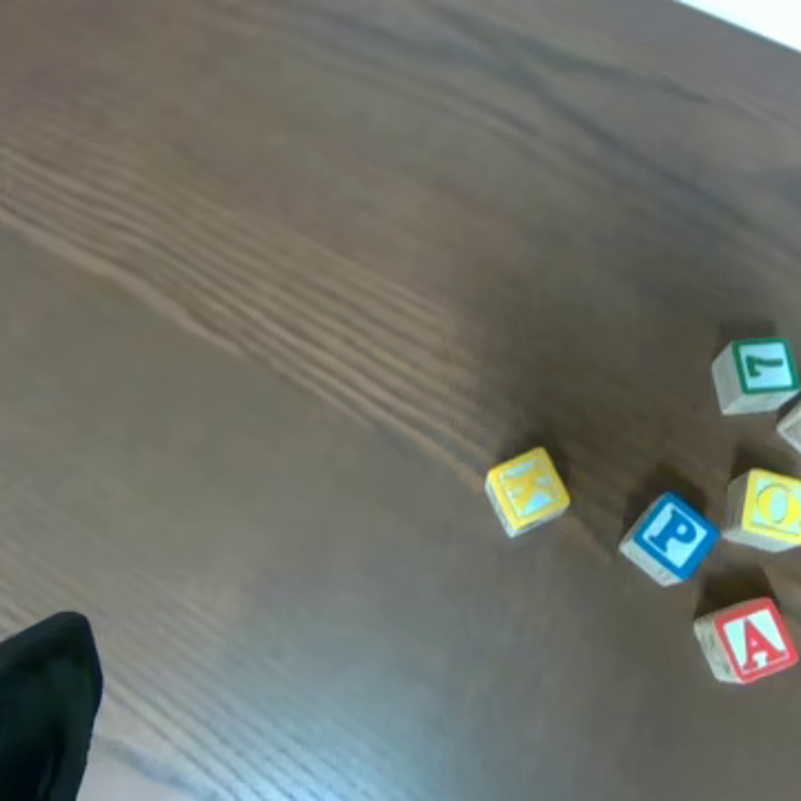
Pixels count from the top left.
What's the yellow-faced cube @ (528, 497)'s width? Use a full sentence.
The estimated width of the yellow-faced cube @ (528, 497) is 3.3 centimeters.
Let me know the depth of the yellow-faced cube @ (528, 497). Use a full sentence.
The yellow-faced cube @ (528, 497) sits 33.8 centimeters from the camera.
